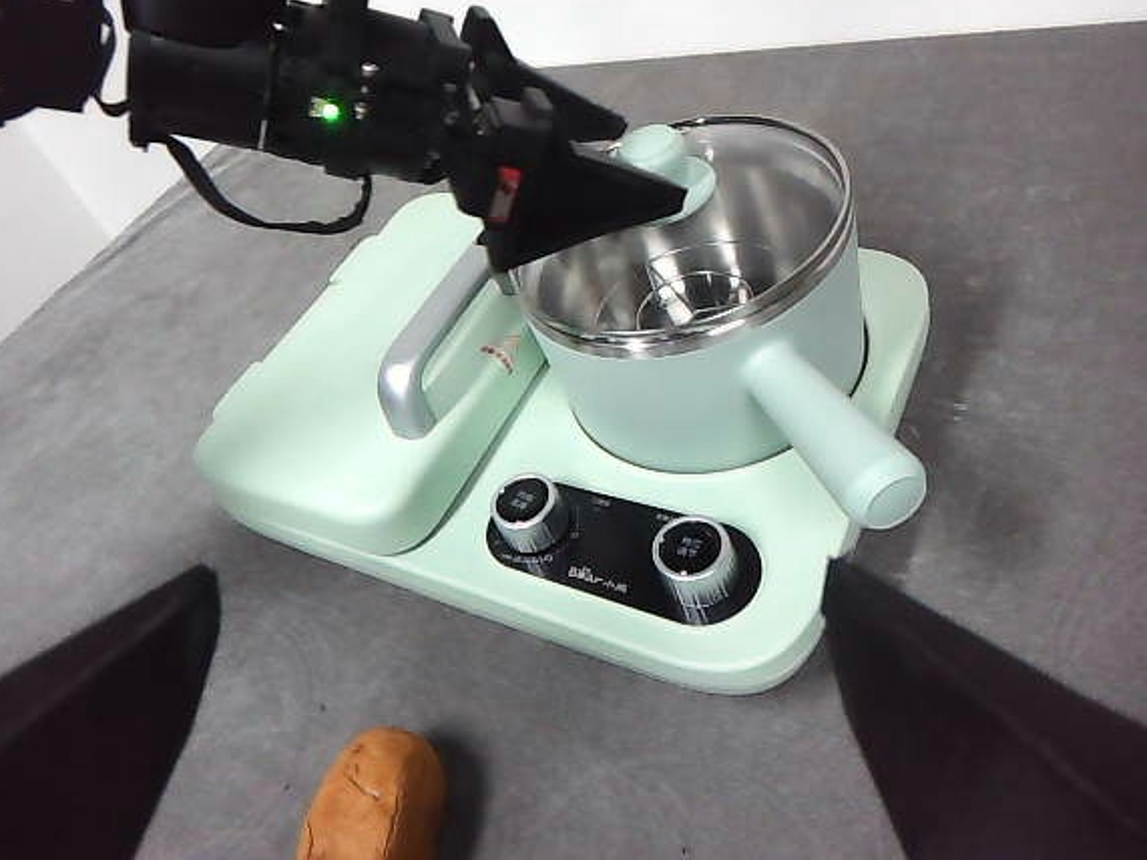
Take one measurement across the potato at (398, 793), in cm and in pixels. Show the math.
Physical size ≈ 5.7 cm
Endpoints: (316, 793), (446, 793)
Size in the image = 446 - 316 = 130 px
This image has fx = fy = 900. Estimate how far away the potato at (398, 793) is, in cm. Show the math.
Depth = focal length · physical size / size in the image = 900 · 5.7 / 130 = 39.5 cm
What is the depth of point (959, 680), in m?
0.089
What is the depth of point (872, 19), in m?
0.725
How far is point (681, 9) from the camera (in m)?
0.798
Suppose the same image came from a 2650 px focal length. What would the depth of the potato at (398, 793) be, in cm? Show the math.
Depth = focal length · physical size / size in the image = 2650 · 5.7 / 130 = 116.2 cm
